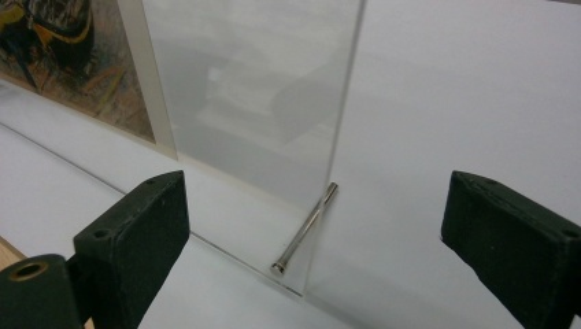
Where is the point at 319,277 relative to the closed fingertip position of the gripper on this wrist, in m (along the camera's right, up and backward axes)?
(0.006, -0.051, -0.039)

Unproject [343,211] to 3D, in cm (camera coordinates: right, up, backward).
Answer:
(3.2, -2.8, -17.6)

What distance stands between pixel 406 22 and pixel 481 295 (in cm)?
29.4

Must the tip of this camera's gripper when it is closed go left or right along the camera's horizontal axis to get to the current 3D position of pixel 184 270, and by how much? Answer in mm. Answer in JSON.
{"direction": "left", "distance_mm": 64}

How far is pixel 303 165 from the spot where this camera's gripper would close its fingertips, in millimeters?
90

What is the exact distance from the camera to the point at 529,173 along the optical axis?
19.0 cm

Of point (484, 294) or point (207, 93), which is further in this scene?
point (207, 93)

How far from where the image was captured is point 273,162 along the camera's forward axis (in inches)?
8.03

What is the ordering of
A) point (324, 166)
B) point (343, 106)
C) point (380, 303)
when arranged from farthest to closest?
point (343, 106) → point (324, 166) → point (380, 303)

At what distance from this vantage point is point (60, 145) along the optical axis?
8.76 inches

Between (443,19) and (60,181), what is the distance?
1.294 feet

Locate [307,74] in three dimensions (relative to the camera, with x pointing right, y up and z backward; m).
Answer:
(0.016, 0.082, -0.272)

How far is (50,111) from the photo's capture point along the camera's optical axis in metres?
0.251

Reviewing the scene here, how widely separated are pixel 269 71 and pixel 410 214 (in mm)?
179

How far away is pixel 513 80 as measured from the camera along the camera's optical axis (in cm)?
25.5

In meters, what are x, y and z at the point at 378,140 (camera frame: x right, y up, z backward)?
(0.064, 0.017, -0.214)

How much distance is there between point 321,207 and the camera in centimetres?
17.9

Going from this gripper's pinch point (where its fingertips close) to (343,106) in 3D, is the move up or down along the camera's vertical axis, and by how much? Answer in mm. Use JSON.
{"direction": "up", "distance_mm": 53}

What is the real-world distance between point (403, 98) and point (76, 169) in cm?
25.3

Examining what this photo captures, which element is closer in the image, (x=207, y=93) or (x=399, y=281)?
(x=399, y=281)

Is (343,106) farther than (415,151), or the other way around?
(343,106)

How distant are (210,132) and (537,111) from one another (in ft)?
0.825

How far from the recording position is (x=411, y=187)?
186 millimetres

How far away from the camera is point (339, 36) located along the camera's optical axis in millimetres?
316

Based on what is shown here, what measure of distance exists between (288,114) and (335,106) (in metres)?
0.039

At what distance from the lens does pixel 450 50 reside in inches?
11.45

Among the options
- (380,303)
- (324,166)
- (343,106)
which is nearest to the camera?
(380,303)
